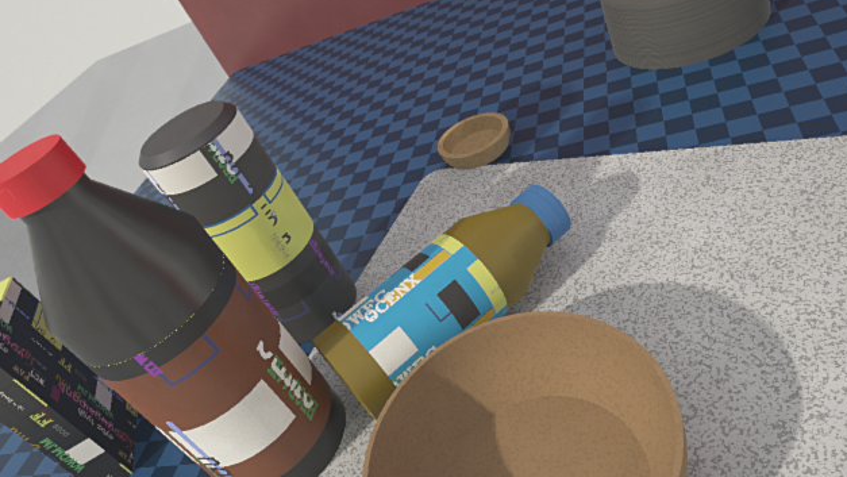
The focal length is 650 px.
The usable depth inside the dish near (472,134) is 1 cm.
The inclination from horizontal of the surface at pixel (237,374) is 90 degrees.
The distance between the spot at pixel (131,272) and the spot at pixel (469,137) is 28 cm.
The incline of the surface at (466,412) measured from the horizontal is 52 degrees.
